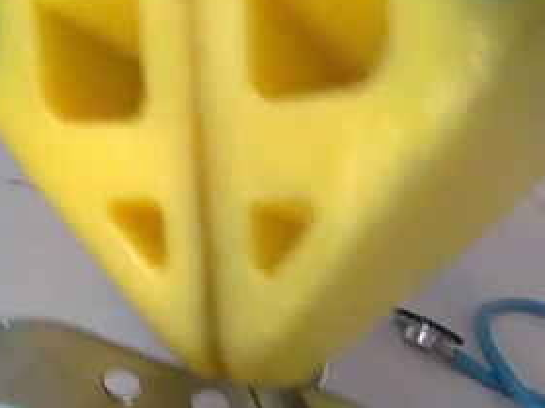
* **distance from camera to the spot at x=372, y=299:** 6 cm
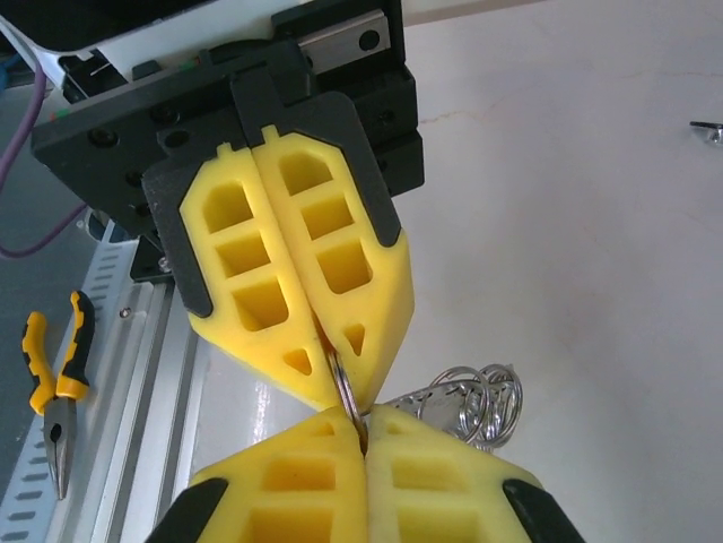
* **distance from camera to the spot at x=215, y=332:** 10 cm
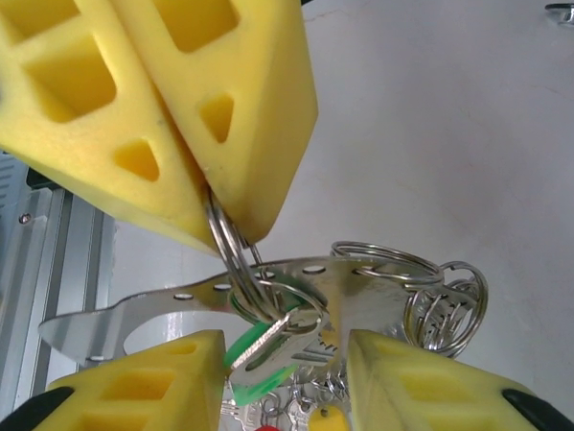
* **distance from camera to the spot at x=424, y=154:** 29 cm
